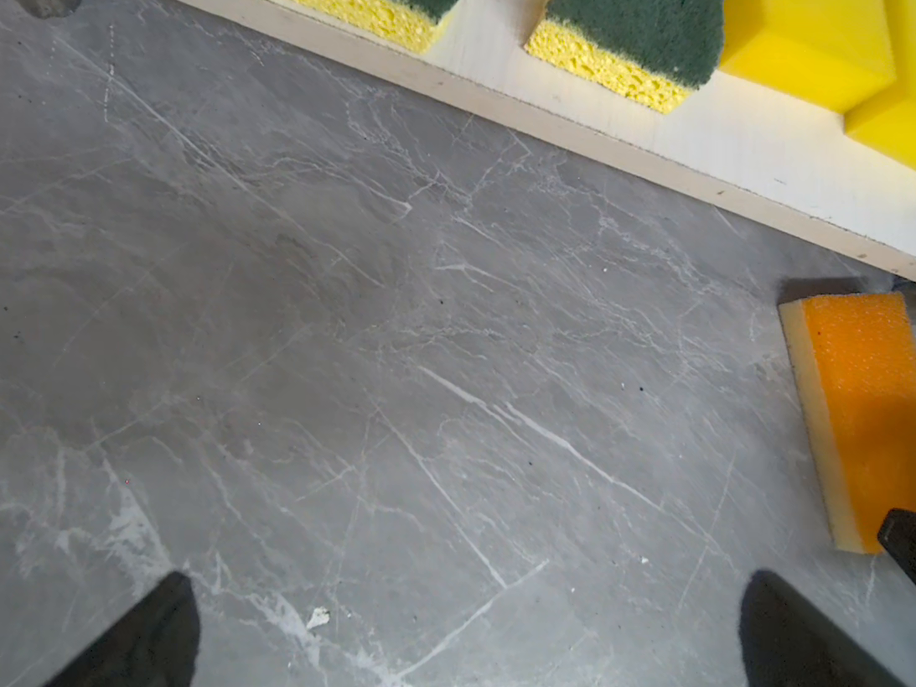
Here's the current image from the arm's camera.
Does the orange-topped sponge at <881, 456> fall inside the left half of the frame? no
With pixel columns counted from the left edge, is the orange-topped sponge at <881, 456>'s column minus the centre column negative or positive? positive
